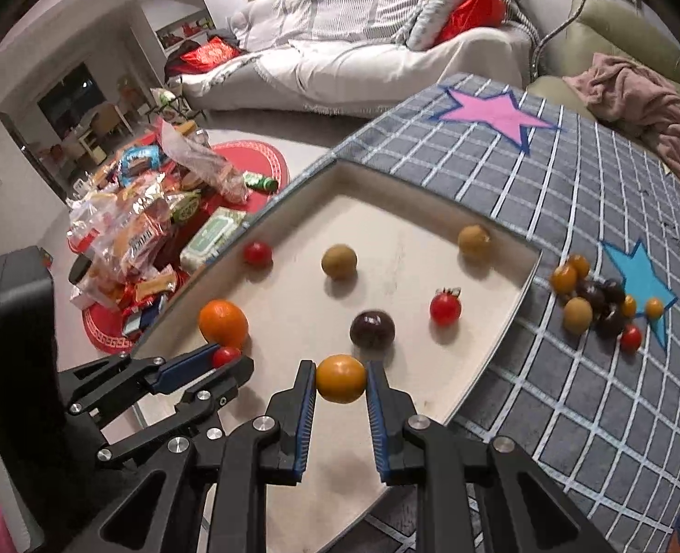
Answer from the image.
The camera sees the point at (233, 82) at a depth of 1.440 m.
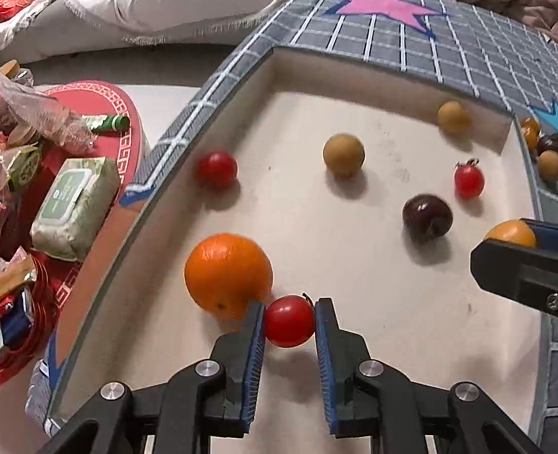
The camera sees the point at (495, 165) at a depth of 0.198 m.
